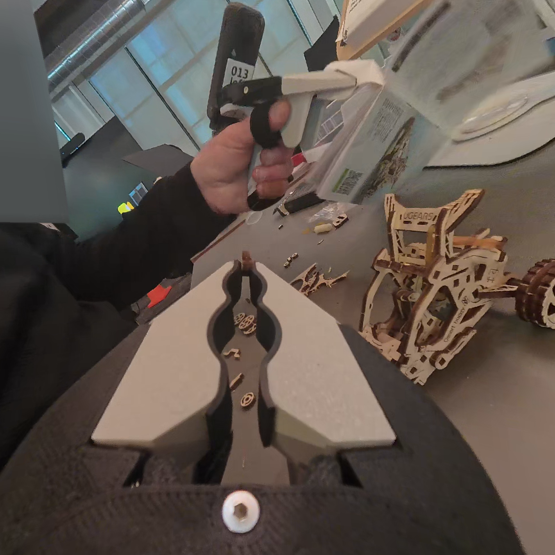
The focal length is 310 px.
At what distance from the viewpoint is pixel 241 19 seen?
0.340 m

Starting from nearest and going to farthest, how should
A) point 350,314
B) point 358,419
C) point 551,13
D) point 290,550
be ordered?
point 290,550, point 358,419, point 350,314, point 551,13

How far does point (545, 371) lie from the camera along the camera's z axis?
0.153m

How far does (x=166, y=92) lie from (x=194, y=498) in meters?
5.702

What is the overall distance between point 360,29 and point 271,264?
300 mm

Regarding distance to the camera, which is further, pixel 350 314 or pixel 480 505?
pixel 350 314

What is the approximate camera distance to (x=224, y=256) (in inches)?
27.09

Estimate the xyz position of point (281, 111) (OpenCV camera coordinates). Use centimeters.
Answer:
(0.2, -15.4, 30.5)

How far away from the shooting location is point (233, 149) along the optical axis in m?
0.335

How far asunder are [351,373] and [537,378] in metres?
0.122

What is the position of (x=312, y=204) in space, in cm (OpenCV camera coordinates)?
(5.9, -12.8, 58.5)

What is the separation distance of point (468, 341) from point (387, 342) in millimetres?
49

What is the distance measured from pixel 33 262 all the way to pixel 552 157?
0.503m

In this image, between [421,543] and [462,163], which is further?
[462,163]

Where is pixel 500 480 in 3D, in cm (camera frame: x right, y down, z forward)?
(8.6, 7.9, 12.8)

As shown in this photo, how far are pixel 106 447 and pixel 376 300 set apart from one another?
234mm

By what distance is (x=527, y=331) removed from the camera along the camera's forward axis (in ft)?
0.568

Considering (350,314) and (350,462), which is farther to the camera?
(350,314)

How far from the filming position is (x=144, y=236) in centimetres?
39.3

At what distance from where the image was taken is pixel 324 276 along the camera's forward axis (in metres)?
0.345

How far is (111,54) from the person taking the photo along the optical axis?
14.430ft

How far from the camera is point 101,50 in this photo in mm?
3896

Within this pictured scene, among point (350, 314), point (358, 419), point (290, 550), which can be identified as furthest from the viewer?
point (350, 314)
